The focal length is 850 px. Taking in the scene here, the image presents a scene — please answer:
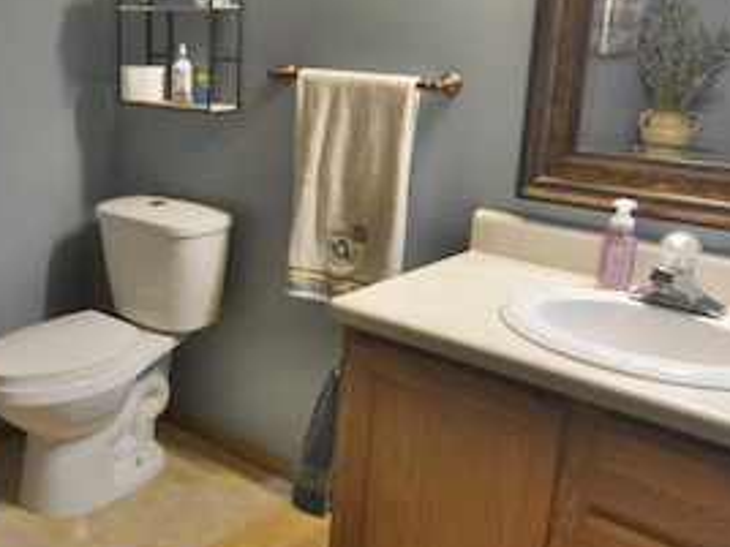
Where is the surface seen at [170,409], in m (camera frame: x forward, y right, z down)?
(2.78, -0.65, 0.45)

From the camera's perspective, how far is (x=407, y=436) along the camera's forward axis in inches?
62.9

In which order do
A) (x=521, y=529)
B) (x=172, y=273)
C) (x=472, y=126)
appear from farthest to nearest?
(x=172, y=273) > (x=472, y=126) > (x=521, y=529)

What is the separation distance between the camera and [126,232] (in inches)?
93.8

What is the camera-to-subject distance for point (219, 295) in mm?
2483

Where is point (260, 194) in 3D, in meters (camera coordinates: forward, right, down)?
(2.39, -0.30, -0.22)

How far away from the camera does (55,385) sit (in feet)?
6.66

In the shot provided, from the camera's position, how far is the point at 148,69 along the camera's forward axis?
2.33 m

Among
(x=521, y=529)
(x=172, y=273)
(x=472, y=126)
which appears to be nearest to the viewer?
(x=521, y=529)

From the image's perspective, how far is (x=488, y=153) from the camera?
1974 millimetres

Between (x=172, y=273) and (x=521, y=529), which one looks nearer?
(x=521, y=529)

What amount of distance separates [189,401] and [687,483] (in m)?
1.73

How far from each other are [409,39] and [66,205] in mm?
1223

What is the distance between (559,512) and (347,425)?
0.41m

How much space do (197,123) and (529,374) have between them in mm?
1418

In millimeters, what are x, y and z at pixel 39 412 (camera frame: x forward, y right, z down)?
(2037, -817, 352)

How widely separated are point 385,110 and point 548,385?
0.87m

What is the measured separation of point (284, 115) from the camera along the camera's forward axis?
7.50ft

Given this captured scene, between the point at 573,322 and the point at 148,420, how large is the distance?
4.22ft

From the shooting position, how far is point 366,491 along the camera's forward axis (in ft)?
5.55

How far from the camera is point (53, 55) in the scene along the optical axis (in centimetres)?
243

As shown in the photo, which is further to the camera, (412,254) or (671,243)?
(412,254)
